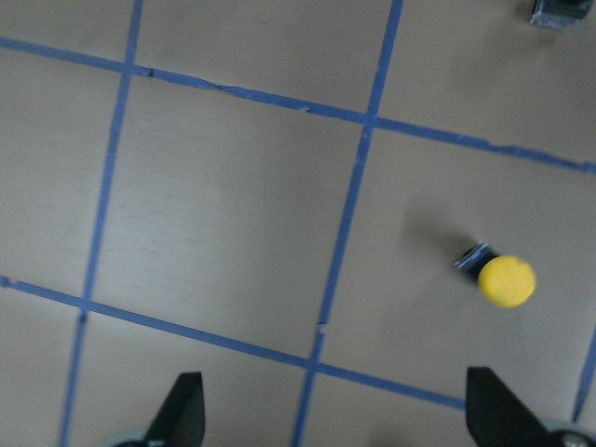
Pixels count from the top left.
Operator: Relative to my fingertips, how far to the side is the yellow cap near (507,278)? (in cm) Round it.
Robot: Right by 14 cm.
